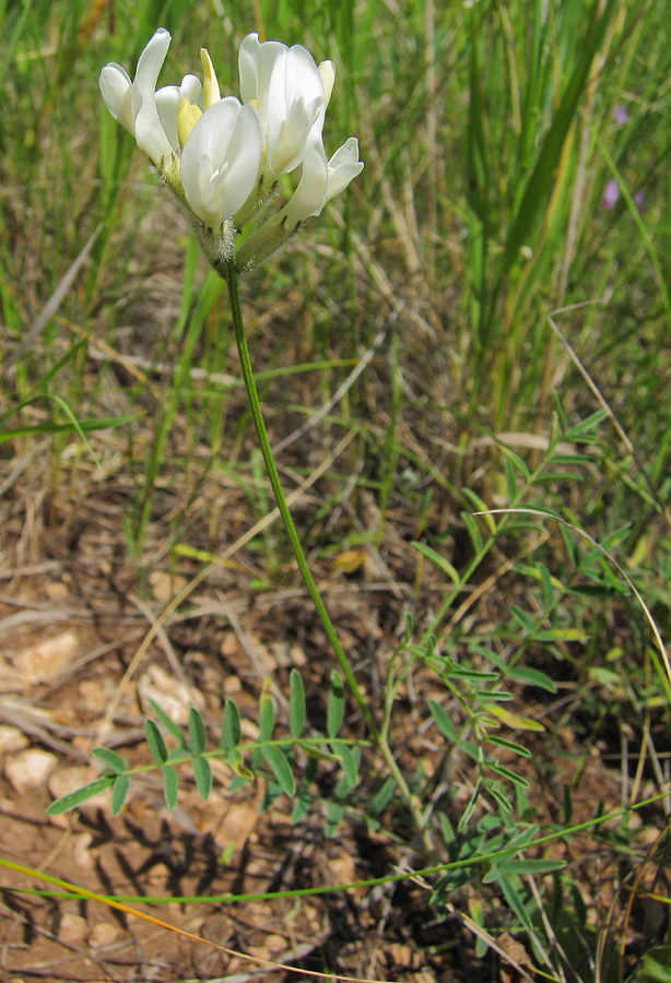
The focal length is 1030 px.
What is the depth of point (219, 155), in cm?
17.0
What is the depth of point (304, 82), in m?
0.174
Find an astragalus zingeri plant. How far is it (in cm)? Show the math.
Position in the image: (219, 203)
Edge pixels: (240, 45), (279, 788)
Apparent size = √((279 − 240)² + (788 − 45)²) = 744 px
Actual size ≈ 12.9 cm
Distance = focal length × actual size / apparent size = 1030 × 12.9 / 744 = 17.9 cm
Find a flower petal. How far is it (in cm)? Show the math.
Position in the image: (148, 98)
Edge pixels: (154, 163), (160, 27)
Apparent size = √((160 − 154)² + (163 − 27)²) = 136 px
Actual size ≈ 2.3 cm
Distance = focal length × actual size / apparent size = 1030 × 2.3 / 136 = 17.4 cm
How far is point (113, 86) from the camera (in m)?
0.180
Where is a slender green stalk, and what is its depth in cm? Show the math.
Position in the image: (298, 551)
Edge pixels: (220, 267), (430, 848)
Apparent size = √((430 − 220)² + (848 − 267)²) = 618 px
Actual size ≈ 11.5 cm
Distance = focal length × actual size / apparent size = 1030 × 11.5 / 618 = 19.2 cm
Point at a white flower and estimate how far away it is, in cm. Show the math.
Position in the image: (285, 99)
Edge pixels: (273, 42), (297, 166)
Apparent size = √((297 − 273)² + (166 − 42)²) = 126 px
Actual size ≈ 2.2 cm
Distance = focal length × actual size / apparent size = 1030 × 2.2 / 126 = 18.0 cm
